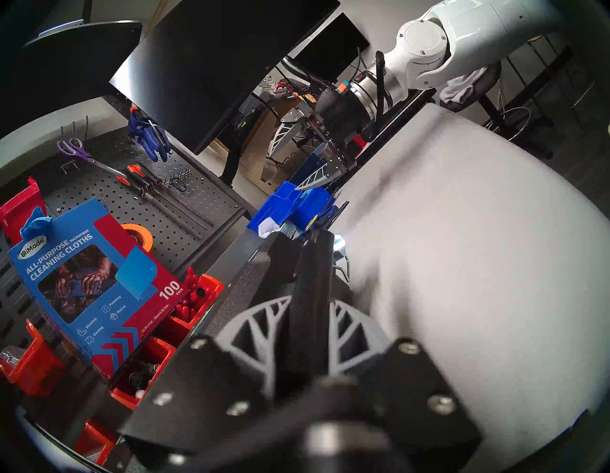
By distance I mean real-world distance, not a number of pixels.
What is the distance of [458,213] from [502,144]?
9.4 centimetres

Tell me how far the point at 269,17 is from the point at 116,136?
60.4 centimetres

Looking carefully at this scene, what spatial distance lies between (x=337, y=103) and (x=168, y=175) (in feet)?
2.03

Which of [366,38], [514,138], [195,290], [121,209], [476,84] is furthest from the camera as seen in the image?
[366,38]

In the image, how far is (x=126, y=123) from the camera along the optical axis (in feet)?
2.71

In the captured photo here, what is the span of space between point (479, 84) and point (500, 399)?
168.0 cm

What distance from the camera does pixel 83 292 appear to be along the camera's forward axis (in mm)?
272

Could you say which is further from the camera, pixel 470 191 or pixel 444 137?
pixel 444 137

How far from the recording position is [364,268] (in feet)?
0.90

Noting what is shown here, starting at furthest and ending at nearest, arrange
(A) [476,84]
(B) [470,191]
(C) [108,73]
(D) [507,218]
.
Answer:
(A) [476,84] > (C) [108,73] > (B) [470,191] > (D) [507,218]

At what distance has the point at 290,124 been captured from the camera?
39.3 cm

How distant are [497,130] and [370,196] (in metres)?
1.77

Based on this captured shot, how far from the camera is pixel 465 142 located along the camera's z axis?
0.27 metres

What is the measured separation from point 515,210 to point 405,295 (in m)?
0.10

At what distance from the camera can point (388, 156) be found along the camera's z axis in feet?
1.75

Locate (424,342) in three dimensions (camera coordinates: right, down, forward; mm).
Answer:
(77, 68, 141)

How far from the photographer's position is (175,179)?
71.2cm

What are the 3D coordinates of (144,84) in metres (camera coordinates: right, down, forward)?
(-0.438, -0.421, 0.538)

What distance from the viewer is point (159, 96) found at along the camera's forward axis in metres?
0.55

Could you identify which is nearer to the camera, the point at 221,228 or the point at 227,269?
the point at 227,269

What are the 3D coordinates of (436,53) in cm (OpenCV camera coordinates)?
(18.9, -26.3, 27.8)

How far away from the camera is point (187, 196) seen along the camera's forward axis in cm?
71.1

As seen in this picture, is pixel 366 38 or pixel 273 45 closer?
pixel 273 45
